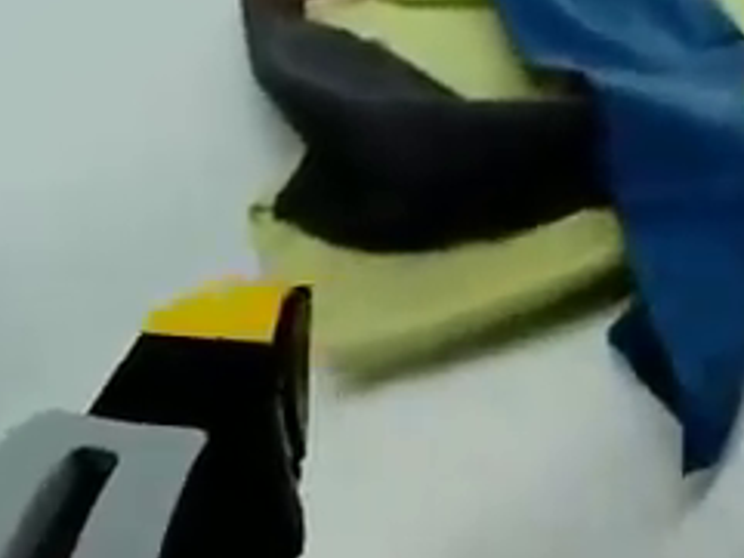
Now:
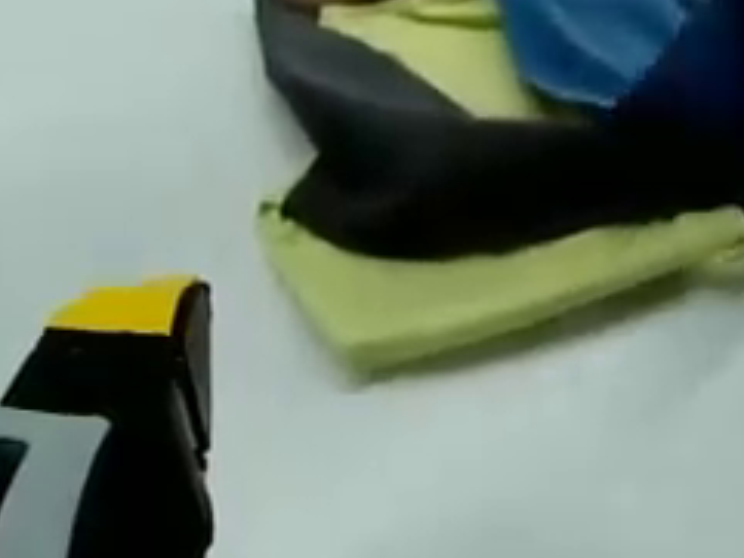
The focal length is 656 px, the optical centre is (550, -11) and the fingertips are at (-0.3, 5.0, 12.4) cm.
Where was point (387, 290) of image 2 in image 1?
[385, 286]
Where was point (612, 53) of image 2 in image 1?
[606, 23]
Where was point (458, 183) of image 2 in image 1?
[452, 169]
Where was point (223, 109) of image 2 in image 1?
[216, 114]
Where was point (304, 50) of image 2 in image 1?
[290, 46]
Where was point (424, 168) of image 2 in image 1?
[417, 156]
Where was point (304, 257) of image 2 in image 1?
[299, 258]
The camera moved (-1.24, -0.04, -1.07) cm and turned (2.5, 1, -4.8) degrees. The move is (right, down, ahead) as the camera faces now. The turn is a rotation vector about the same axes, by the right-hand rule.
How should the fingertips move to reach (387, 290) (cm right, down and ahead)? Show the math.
Same point in image 1: (385, 286)
Lens distortion: large, but it mostly cancels out here
Corrected for the turn = (385, 286) rotated by (-2.5, -1, 4.8) degrees = (343, 307)
Shift in x = 343 - 387 = -44 px
Pixels from centre = 343 - 550 = -207 px
Depth = (focal length * move right - pixels from centre * move ahead) / shift = (656 * (-1.24) - (-207) * (-1.07)) / (-44) = (-813.44 - 221.49) / (-44) = -1034.93 / (-44) = 23.5 cm
Right of the camera ≈ -6.4 cm
Down from the camera ≈ 12.0 cm
Offset = (right, down, depth) - fingertips = (-6.4, 12.0, 23.5) - (-0.3, 5.0, 12.4) = (-6.1, 7.0, 11.1) cm
Between the fingers? no
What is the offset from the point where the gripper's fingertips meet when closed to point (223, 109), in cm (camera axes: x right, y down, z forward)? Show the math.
Same point in image 1: (216, 114)
Lens distortion: too large to triangulate
Depth ≈ 32.3 cm
Right of the camera ≈ -17.9 cm
Down from the camera ≈ 6.6 cm
Offset = (right, down, depth) - fingertips = (-17.9, 6.6, 32.3) - (-0.3, 5.0, 12.4) = (-17.6, 1.6, 19.9) cm
Between the fingers? no
